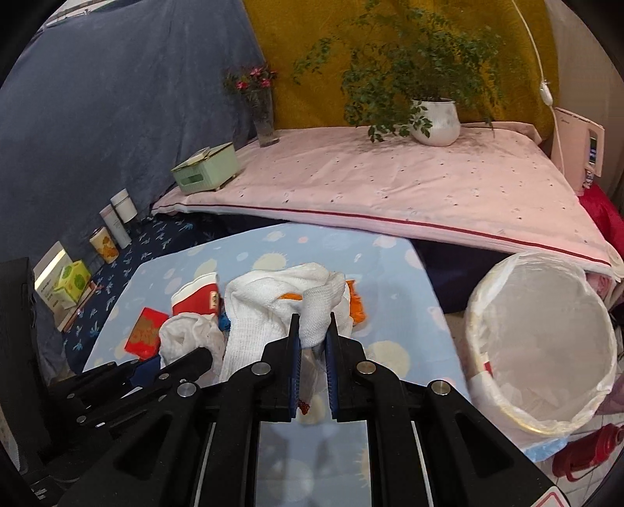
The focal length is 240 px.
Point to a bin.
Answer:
(542, 347)

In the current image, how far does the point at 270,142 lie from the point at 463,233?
0.97m

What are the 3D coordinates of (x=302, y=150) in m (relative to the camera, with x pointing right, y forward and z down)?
(-0.038, 0.770, -0.384)

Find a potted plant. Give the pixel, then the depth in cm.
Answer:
(435, 121), 51.2 cm

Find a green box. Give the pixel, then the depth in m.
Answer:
(207, 167), 0.599 m

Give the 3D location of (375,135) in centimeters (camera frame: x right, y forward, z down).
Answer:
(17.1, 58.9, -35.0)

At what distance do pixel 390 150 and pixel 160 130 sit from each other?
91.1 centimetres

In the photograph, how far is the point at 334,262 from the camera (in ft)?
1.20

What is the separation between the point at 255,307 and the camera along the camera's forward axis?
134 mm

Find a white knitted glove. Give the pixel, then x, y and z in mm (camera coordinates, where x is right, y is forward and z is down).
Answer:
[269,308], at (-24, 127, 25)

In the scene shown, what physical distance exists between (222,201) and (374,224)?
402 millimetres

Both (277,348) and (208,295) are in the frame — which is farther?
(208,295)

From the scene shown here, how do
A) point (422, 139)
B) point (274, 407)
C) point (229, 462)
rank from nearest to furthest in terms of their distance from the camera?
point (229, 462)
point (274, 407)
point (422, 139)

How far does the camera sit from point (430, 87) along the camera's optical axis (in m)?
0.52

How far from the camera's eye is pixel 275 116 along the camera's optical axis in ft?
3.48

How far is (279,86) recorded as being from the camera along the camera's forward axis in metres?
0.91

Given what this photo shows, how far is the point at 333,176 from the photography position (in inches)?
20.76

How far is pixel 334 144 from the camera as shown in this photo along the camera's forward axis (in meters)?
0.73

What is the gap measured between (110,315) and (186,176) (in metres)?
0.46

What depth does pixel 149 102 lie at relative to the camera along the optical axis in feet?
2.16

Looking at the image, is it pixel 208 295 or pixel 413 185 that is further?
pixel 413 185
